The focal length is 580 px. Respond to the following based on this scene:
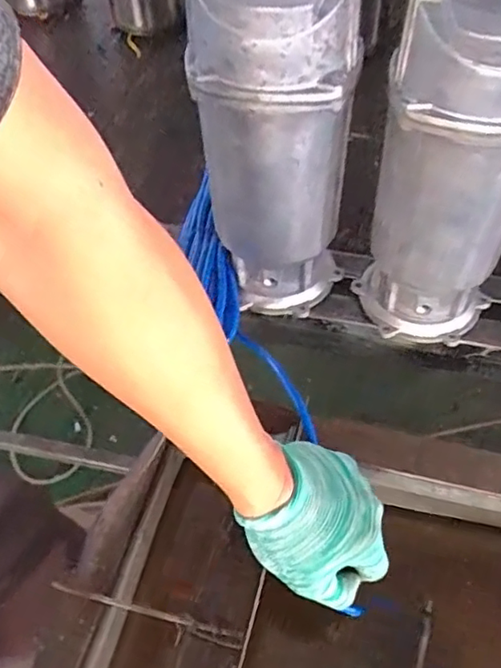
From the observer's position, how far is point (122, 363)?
307 millimetres

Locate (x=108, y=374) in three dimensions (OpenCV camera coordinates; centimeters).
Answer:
(-7.8, 2.3, 32.6)

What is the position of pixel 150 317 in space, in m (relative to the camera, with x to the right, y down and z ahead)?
(-0.049, -0.007, 0.294)

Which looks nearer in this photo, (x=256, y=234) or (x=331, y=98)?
(x=331, y=98)

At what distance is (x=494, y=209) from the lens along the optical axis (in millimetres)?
452

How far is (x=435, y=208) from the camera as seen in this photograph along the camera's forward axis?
0.47 metres

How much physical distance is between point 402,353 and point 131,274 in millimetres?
407

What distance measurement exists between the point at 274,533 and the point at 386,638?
26.2cm

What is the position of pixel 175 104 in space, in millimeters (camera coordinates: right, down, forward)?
(-128, -399, 1093)

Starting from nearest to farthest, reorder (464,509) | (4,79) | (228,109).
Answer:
1. (4,79)
2. (228,109)
3. (464,509)

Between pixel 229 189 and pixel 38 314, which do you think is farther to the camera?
pixel 229 189

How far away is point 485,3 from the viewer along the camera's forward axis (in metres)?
0.39

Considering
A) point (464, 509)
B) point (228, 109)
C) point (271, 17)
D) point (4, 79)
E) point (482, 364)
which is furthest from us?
point (482, 364)

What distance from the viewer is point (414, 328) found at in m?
0.58

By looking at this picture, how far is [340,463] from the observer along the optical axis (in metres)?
0.44

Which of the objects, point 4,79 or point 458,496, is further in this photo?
point 458,496

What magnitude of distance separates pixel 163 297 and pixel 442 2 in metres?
0.28

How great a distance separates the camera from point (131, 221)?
278mm

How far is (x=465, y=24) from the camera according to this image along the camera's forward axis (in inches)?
15.08

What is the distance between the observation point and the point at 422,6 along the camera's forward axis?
40.3 centimetres

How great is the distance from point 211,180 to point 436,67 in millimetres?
209

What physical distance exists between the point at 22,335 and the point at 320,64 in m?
1.54

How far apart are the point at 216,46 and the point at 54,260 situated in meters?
0.24
